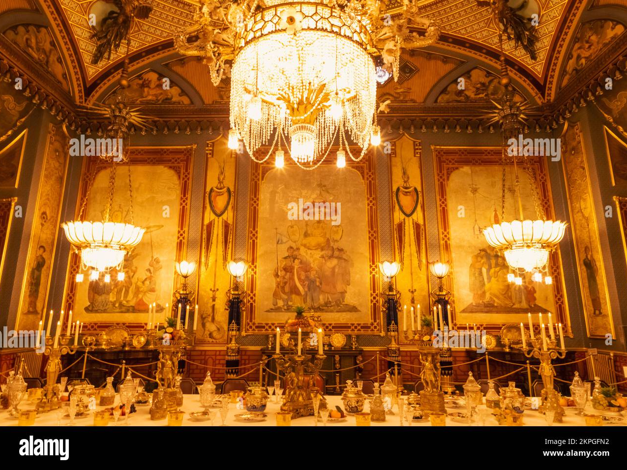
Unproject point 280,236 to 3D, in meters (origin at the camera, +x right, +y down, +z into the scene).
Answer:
(-0.85, 0.03, 9.74)

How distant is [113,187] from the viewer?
32.3 ft

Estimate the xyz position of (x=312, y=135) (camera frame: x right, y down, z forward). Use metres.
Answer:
(-0.02, -1.39, 5.33)

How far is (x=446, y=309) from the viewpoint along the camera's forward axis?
9.00 metres

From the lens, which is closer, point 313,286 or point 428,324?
point 428,324

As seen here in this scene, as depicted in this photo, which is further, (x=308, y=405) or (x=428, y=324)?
(x=428, y=324)

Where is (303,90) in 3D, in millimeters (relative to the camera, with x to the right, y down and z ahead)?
(-135, -1984, 5235)

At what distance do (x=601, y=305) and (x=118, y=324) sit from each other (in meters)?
10.9

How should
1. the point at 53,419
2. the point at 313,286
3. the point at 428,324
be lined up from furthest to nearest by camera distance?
the point at 313,286, the point at 428,324, the point at 53,419

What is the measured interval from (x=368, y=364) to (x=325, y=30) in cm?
705

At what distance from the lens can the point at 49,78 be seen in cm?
866

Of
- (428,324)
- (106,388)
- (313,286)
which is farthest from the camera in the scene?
(313,286)

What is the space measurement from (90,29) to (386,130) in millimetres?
7690

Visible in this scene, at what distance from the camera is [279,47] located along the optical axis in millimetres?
5005

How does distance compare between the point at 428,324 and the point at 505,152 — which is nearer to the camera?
the point at 428,324

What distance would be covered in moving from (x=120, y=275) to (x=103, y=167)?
3.41m

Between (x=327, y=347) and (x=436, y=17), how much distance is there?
8.22 m

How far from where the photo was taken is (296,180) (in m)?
10.1

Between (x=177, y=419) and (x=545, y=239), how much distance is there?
573cm

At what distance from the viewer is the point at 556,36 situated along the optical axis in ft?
29.1

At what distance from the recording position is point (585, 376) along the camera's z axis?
8409 mm

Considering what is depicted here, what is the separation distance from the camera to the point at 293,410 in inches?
138

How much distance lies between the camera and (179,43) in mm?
5958
